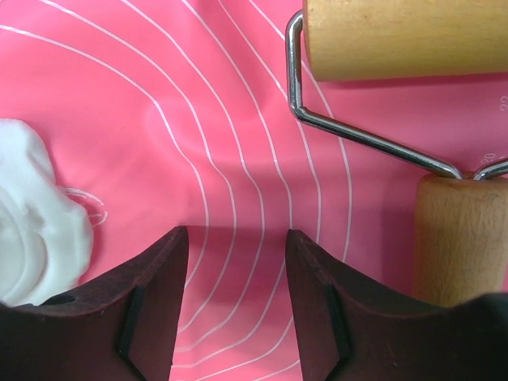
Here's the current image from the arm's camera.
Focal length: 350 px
Which would be the incorrect pick if the instruction was 'take the one on the left in this view', the rounded handle seen at x=467, y=208 or the brown wooden rolling pin seen at x=373, y=38?
Answer: The rounded handle
If pixels are streamed from the bottom row upward, does the brown wooden rolling pin seen at x=373, y=38 arrive after the rounded handle seen at x=467, y=208?
Answer: Yes
Suppose a bug flipped the camera feed horizontally. Would the rounded handle seen at x=467, y=208 then show up to the right or left of the brown wooden rolling pin seen at x=373, y=38?
Answer: Left
